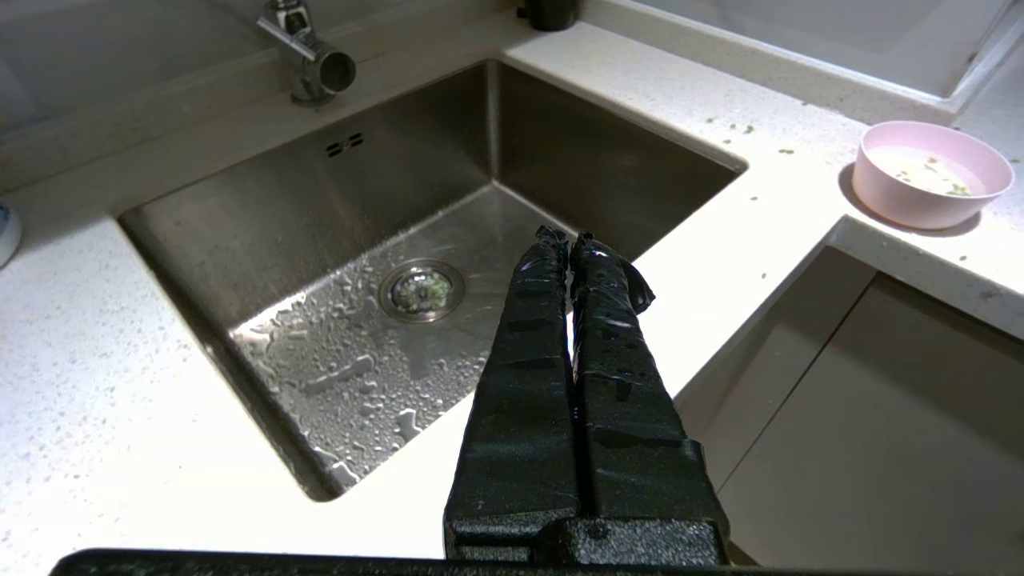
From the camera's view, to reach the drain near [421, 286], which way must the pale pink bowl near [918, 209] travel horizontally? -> Left.
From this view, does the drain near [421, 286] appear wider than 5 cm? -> Yes.
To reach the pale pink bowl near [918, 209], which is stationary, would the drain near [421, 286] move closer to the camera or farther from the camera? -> Closer.
